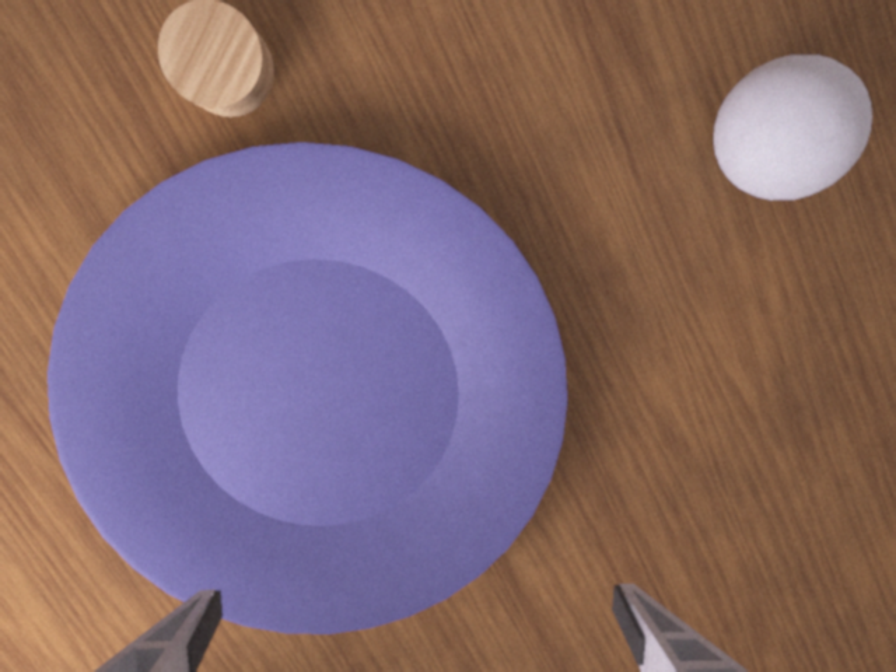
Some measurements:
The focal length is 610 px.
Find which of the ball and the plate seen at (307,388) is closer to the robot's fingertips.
the plate

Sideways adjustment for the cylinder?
left: 7.7 cm

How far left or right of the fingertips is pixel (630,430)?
right: 10.4 cm

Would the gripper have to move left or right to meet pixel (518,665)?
right

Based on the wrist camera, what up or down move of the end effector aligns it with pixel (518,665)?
down: 16.2 cm

